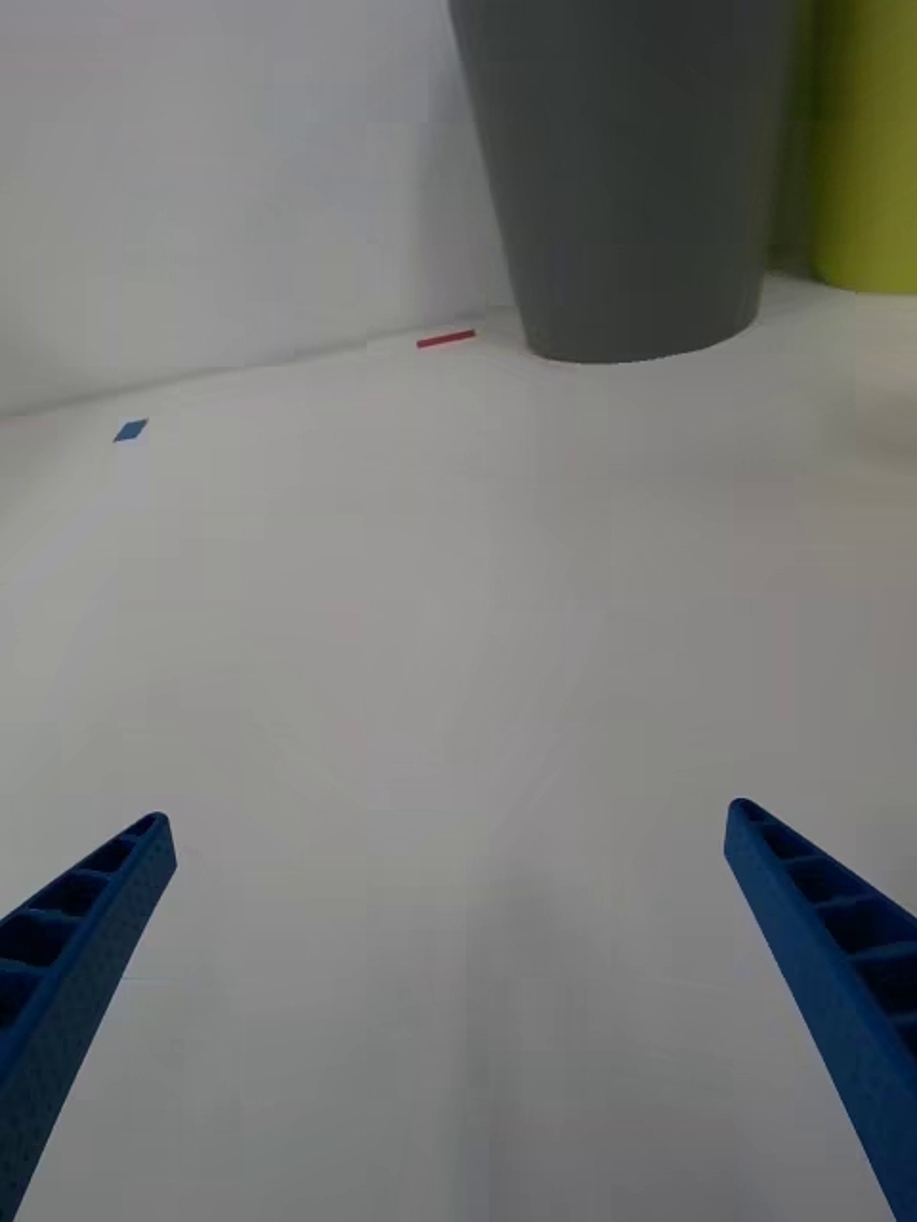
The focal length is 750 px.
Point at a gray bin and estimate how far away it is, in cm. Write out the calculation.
Position in the image: (629, 180)
Edges: (490, 181), (772, 181)
Size in the image = 772 − 490 = 282 px
Physical size ≈ 16.4 cm
Distance from the camera = focal length × physical size / size in the image = 750 × 16.4 / 282 = 43.6 cm
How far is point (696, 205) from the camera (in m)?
0.410
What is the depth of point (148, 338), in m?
0.609
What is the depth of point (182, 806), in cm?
23.3
